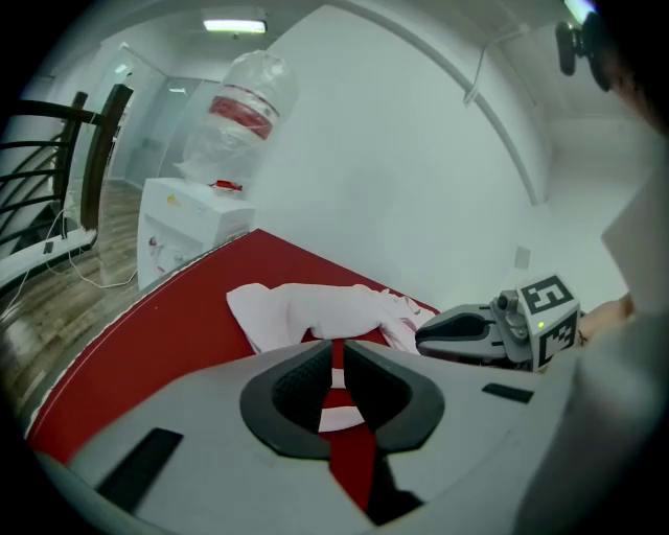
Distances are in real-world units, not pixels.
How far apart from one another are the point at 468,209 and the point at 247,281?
1151mm

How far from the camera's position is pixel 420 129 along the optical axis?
1.917 ft

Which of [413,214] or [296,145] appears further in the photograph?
[413,214]

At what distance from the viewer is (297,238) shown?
0.672m

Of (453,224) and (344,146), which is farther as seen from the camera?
(453,224)

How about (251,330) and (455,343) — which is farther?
(251,330)

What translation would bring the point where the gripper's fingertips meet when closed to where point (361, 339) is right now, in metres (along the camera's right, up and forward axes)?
(0.037, -0.097, 0.190)

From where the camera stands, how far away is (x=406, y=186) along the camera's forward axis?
676 millimetres

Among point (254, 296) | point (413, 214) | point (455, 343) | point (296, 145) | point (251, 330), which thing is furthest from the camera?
point (413, 214)

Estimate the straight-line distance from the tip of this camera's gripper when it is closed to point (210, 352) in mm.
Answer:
157

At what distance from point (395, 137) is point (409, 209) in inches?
13.79

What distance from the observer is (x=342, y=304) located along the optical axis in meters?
0.370

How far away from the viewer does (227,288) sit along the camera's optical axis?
0.235 meters

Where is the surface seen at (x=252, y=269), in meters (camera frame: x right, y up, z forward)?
(-0.195, -0.010, 0.332)

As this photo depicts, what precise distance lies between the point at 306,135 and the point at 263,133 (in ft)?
0.802

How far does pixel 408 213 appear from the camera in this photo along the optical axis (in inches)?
28.46

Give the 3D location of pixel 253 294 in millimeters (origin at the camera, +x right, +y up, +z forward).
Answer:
(-135, -47, 230)

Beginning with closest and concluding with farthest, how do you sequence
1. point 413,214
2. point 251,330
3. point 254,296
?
point 251,330 < point 254,296 < point 413,214

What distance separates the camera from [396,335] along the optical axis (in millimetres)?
342

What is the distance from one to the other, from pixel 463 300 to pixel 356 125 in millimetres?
1326

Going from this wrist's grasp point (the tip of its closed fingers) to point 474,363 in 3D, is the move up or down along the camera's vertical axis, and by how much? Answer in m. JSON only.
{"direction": "down", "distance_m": 0.055}

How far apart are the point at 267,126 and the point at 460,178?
972 mm

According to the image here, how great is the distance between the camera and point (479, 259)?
0.923 m

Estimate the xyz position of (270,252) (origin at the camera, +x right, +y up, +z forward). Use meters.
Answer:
(-0.214, 0.039, 0.471)

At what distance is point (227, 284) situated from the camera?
24.3 centimetres

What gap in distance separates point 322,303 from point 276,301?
0.115 meters

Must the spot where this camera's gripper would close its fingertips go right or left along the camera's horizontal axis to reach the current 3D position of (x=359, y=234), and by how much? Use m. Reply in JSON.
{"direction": "right", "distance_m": 0.085}
